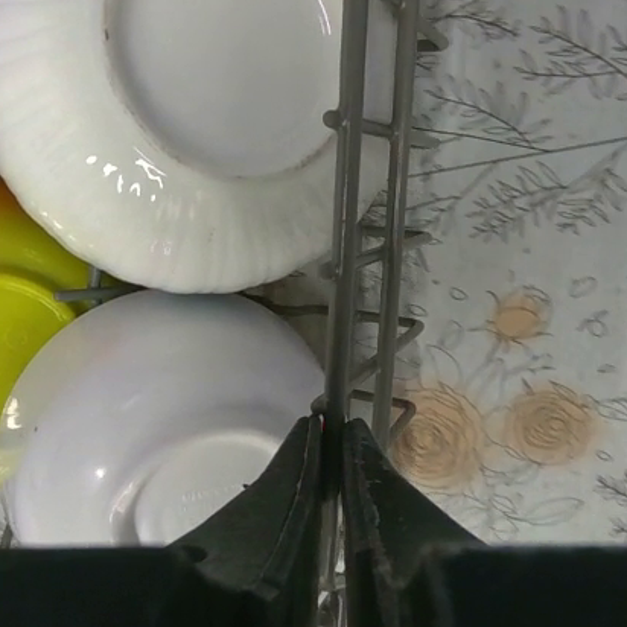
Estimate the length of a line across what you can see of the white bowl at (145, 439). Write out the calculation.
Actual size ≈ 9.1 cm
Edges: (9, 524), (272, 314)
Size in pixels = √((272 - 9)² + (524 - 314)²) = 337 px
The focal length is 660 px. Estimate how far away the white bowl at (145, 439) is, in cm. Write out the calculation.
Distance = focal length × actual size / size in pixels = 660 × 9.1 / 337 = 17.8 cm
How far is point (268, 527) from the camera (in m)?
0.085
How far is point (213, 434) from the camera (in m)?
0.166
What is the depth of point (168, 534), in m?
0.170
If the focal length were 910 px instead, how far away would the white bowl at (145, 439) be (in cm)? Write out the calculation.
Distance = focal length × actual size / size in pixels = 910 × 9.1 / 337 = 24.6 cm
